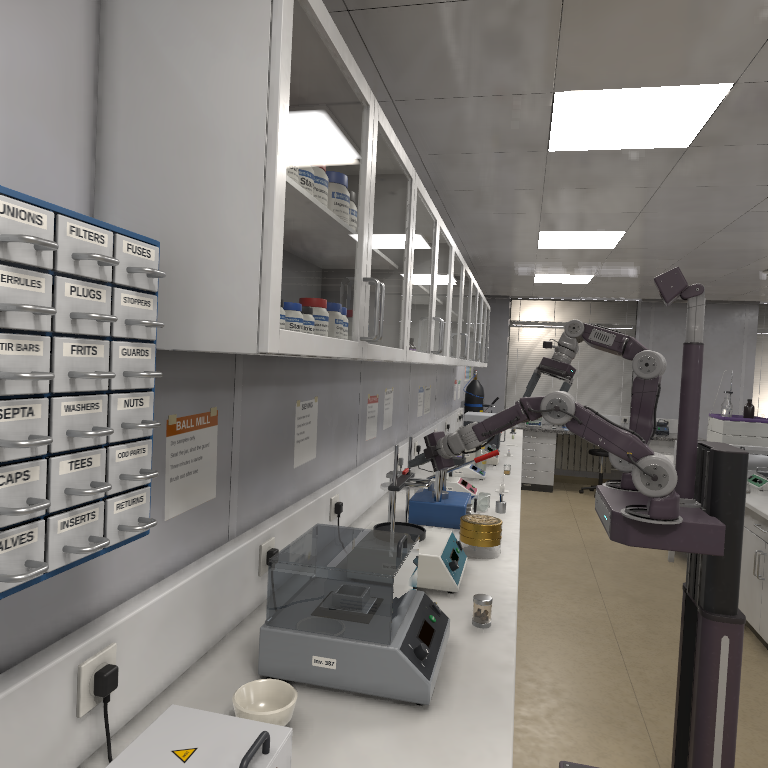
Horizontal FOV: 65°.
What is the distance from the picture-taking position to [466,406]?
7.01 m

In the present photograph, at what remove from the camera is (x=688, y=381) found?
1665 millimetres

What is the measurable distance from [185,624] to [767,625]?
3.31 m

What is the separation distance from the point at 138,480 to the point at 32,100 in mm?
561

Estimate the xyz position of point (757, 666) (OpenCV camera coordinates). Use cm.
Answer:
(198.9, 150.5, 320.3)

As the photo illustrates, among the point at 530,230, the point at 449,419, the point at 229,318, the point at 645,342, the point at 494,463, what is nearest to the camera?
the point at 229,318

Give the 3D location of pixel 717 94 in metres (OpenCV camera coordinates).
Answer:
(1.182, -1.026, 2.132)

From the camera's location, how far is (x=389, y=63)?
80.05 inches

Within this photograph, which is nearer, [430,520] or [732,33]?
[732,33]

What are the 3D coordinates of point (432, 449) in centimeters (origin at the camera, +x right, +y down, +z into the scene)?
(14.3, 19.3, 177.6)

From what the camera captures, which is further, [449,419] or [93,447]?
[449,419]

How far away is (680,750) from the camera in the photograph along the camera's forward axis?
5.657ft

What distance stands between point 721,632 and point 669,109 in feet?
6.02

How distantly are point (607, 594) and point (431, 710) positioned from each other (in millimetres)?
3410

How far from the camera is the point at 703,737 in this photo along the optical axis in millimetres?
1584

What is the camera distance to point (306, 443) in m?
2.03

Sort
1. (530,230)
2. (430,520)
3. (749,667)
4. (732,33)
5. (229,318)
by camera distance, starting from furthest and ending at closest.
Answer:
1. (530,230)
2. (749,667)
3. (430,520)
4. (732,33)
5. (229,318)

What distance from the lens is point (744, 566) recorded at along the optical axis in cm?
363.5

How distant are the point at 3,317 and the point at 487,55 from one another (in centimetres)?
181.4

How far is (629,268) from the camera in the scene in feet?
18.77

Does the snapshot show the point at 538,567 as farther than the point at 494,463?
Yes

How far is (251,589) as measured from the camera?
1548 mm

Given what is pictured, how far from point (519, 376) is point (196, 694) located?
772.9 cm
